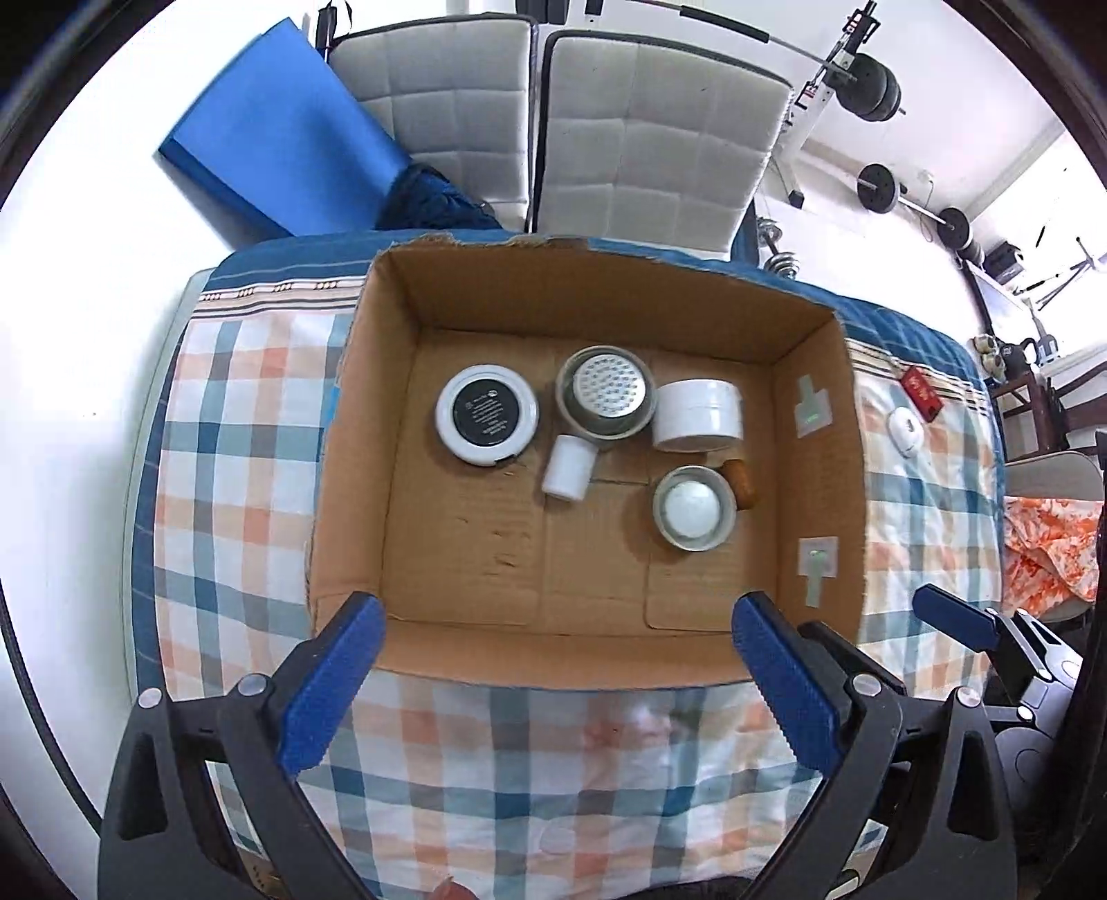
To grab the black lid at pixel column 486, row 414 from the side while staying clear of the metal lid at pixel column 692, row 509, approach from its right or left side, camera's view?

left

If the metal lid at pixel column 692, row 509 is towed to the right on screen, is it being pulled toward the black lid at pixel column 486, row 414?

no

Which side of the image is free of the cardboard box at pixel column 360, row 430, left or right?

right

